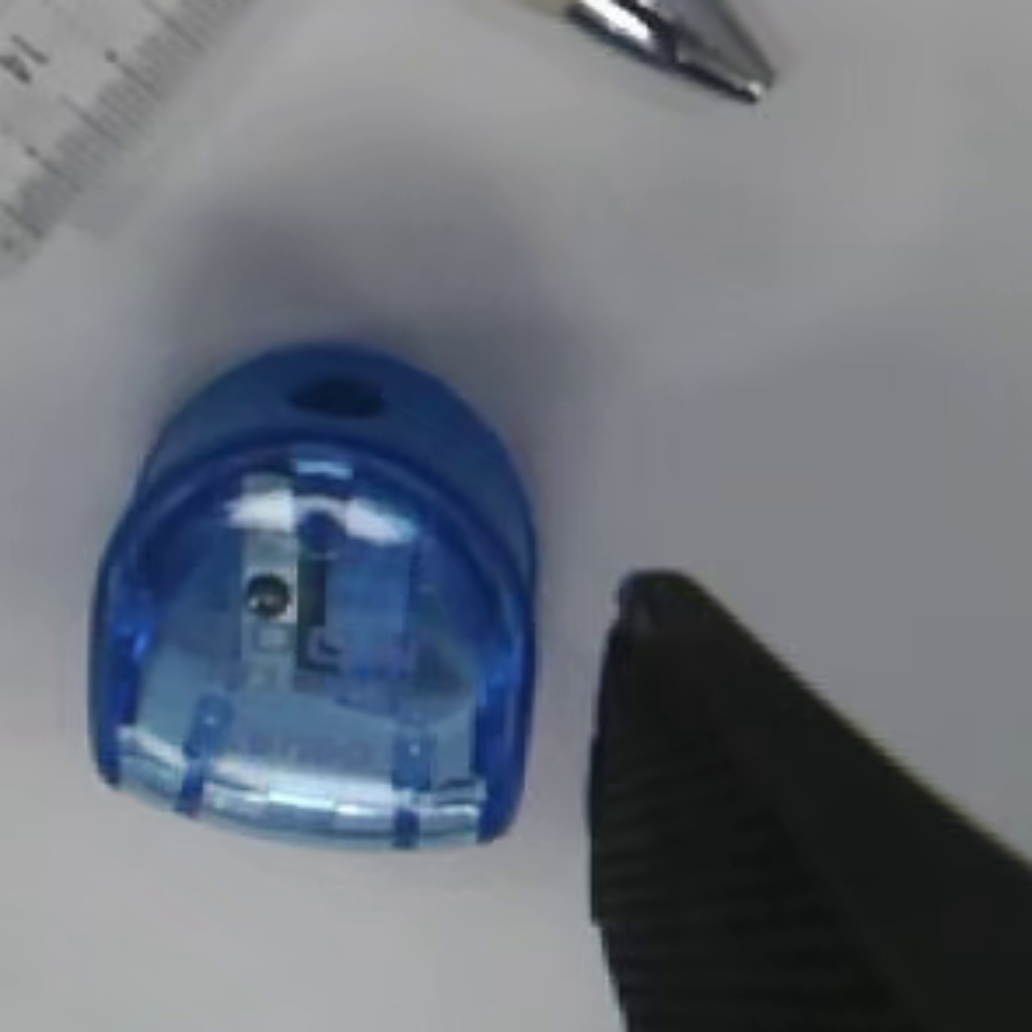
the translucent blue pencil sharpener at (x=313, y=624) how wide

About 3.4 centimetres.

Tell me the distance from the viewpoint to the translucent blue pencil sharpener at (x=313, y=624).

About 13.7 centimetres.

